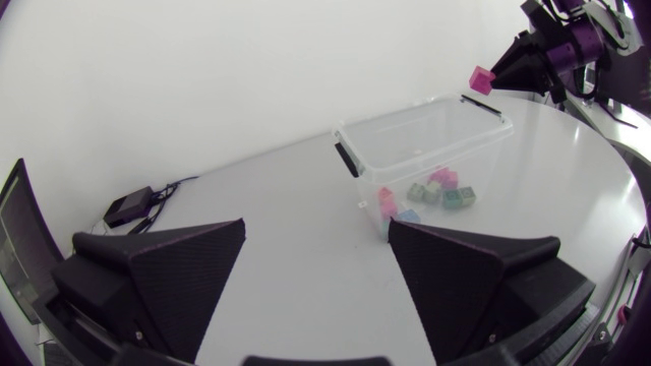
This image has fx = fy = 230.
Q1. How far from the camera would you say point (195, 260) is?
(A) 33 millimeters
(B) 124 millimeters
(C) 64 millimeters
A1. (C) 64 millimeters

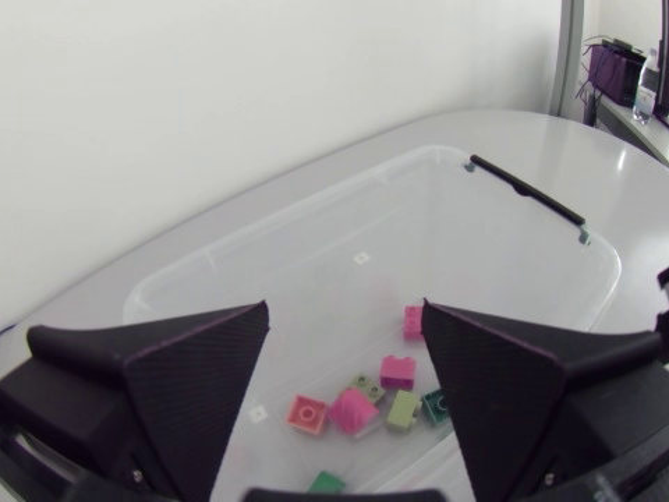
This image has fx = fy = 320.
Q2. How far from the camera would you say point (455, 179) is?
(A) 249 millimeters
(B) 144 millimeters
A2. (A) 249 millimeters

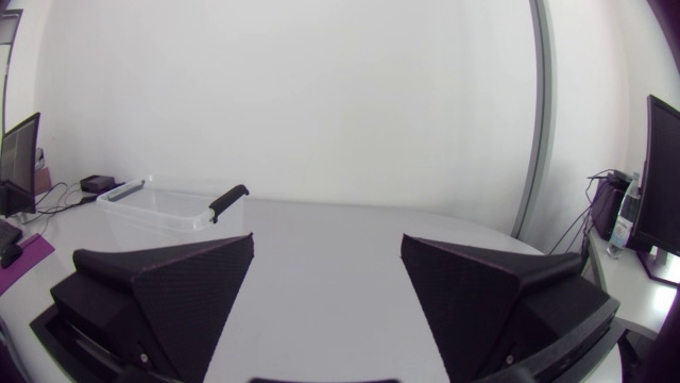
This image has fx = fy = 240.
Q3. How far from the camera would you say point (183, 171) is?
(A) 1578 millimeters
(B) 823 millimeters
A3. (B) 823 millimeters

